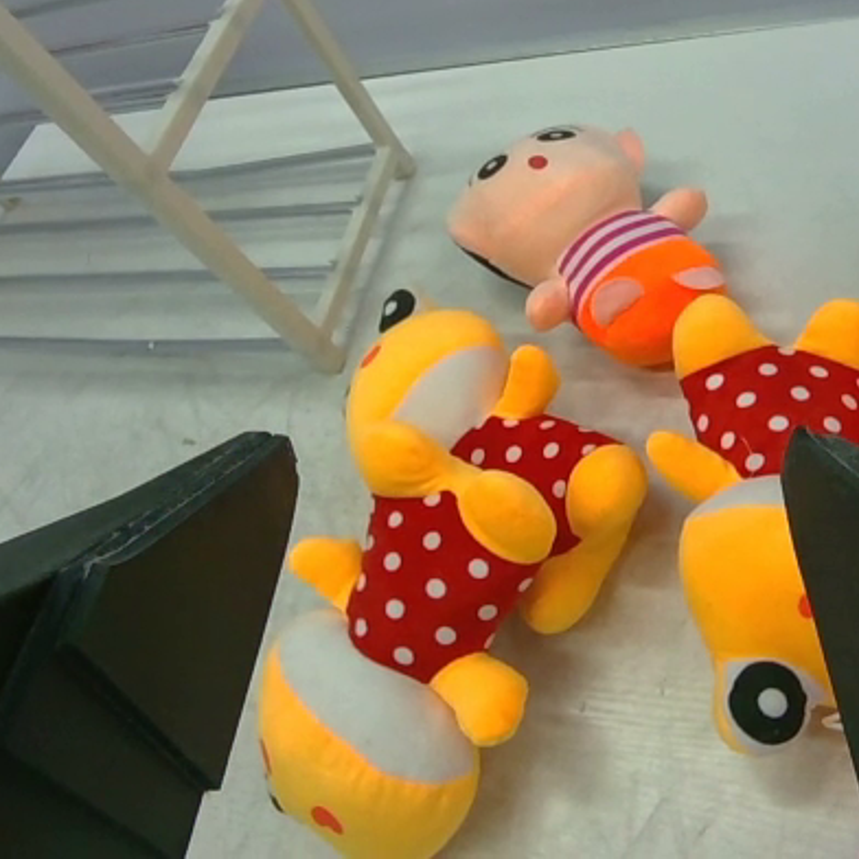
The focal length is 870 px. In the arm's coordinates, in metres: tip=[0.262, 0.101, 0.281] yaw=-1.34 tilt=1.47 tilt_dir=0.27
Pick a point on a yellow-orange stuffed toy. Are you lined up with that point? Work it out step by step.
Yellow-orange stuffed toy: pixel (507, 502)
Spot straight below the gripper: (728, 693)
Offset right in the picture ≈ -0.077 m
Offset up in the picture ≈ 0.071 m
Picture right, in the arm's axes = (cos(yaw), sin(yaw)) = (cos(-1.34), sin(-1.34)) = (0.229, -0.973)
Picture up, in the arm's axes = (-sin(yaw), cos(yaw)) = (0.973, 0.229)
Move = offset right · picture right + offset up · picture up = -0.077 · (0.229, -0.973) + 0.071 · (0.973, 0.229) = (0.051, 0.091) m
Target = tip + move = (0.262, 0.101) + (0.051, 0.091) = (0.313, 0.192) m
Length of the move = √(0.051² + 0.091²) = 0.104 m
Lined up (within 0.02 m)? 0.104 ≥ 0.02, so no
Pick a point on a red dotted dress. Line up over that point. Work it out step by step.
Red dotted dress: pixel (754, 397)
Spot straight below the gripper: (728, 693)
Offset right in the picture ≈ 0.025 m
Offset up in the picture ≈ 0.128 m
Picture right, in the arm's axes = (cos(yaw), sin(yaw)) = (cos(-1.34), sin(-1.34)) = (0.229, -0.973)
Picture up, in the arm's axes = (-sin(yaw), cos(yaw)) = (0.973, 0.229)
Move = offset right · picture right + offset up · picture up = 0.025 · (0.229, -0.973) + 0.128 · (0.973, 0.229) = (0.130, 0.005) m
Target = tip + move = (0.262, 0.101) + (0.130, 0.005) = (0.392, 0.106) m
Length of the move = √(0.130² + 0.005²) = 0.130 m
Already lined up (within 0.02 m)? 0.130 ≥ 0.02, so no
